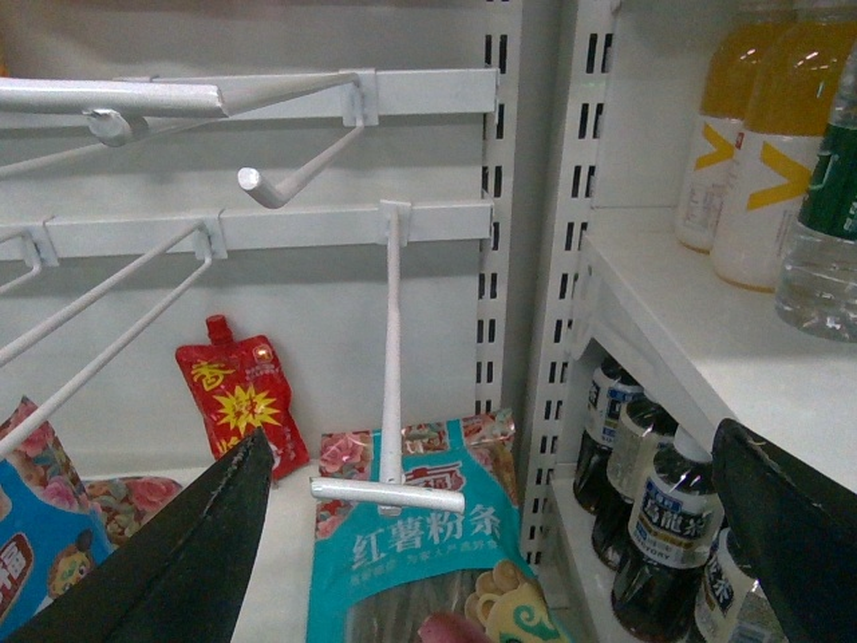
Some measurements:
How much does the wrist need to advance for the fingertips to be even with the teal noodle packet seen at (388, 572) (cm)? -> approximately 18.9 cm
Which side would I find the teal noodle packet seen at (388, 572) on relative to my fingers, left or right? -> left
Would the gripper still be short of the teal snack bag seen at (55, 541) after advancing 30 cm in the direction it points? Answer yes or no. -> no
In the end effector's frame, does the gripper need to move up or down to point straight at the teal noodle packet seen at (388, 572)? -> down
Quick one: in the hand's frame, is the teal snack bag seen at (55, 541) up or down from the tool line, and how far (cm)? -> down by 19.9 cm
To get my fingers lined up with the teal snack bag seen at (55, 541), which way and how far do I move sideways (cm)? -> left by 23.8 cm
